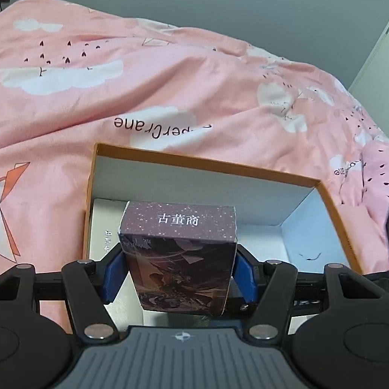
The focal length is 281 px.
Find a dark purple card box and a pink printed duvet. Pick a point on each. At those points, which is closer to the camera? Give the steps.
Dark purple card box: at (181, 251), depth ~ 12.0 cm
Pink printed duvet: at (68, 119), depth ~ 37.4 cm
Compare the depths: 12.0 < 37.4
Closer to the camera: dark purple card box
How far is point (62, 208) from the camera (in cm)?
30.7
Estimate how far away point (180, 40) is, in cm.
83.9
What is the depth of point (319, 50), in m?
2.023
